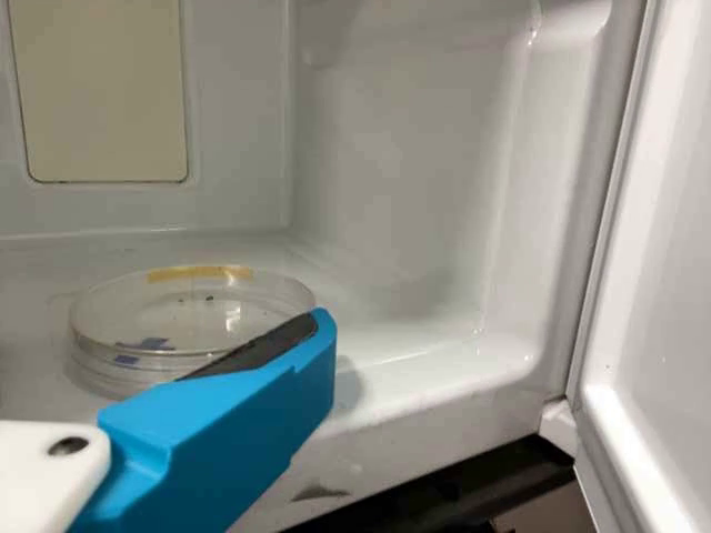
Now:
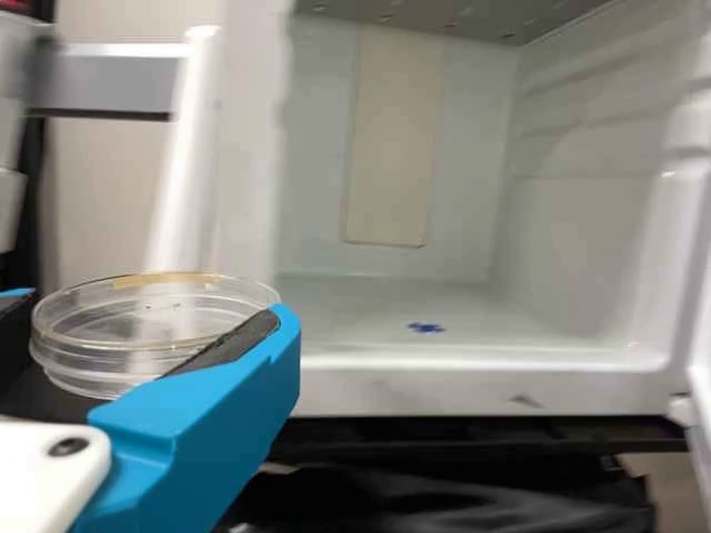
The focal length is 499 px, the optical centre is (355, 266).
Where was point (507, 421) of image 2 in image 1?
[290, 527]
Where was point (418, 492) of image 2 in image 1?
out of view
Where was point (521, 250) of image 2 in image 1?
[327, 179]
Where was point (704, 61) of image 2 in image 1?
out of view
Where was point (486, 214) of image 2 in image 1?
[276, 128]
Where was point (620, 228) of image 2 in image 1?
[458, 139]
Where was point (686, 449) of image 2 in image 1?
[570, 484]
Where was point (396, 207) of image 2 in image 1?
[130, 121]
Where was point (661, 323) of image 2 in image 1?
[529, 296]
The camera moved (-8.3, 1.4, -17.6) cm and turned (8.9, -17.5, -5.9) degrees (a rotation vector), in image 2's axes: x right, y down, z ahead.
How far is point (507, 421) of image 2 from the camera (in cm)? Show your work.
Same point in image 1: (290, 527)
Lens distortion: small
Without the rotation = (290, 527) rotated by (-8.9, 17.5, 5.9) degrees = (411, 634)
Parallax in y = 634 - 421 = 213 px
Pixels from centre = 634 - 266 = 368 px
Depth = (focal length * move down - pixels from centre * move ahead) / parallax = (499 * 1.4 - 368 * (-17.6)) / 213 = (698.6 - (-6476.8)) / 213 = 7175.4 / 213 = 33.7 cm
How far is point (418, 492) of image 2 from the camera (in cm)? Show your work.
Same point in image 1: out of view, so can't triangulate
Estimated depth ≈ 32.1 cm
